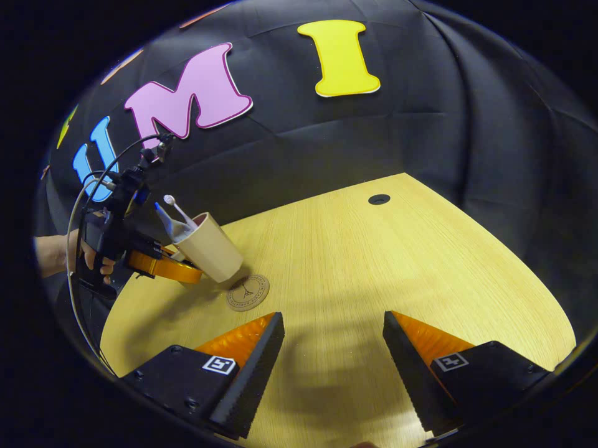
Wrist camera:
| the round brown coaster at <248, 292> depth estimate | 12.5 inches |
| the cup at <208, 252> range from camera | 10.2 inches |
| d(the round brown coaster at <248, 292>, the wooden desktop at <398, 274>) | 9.5 inches |
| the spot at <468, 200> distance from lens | 17.0 inches |
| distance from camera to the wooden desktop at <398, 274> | 9.6 inches |
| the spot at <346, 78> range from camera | 13.7 inches |
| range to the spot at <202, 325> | 10.8 inches |
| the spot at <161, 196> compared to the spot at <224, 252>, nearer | the spot at <224, 252> |
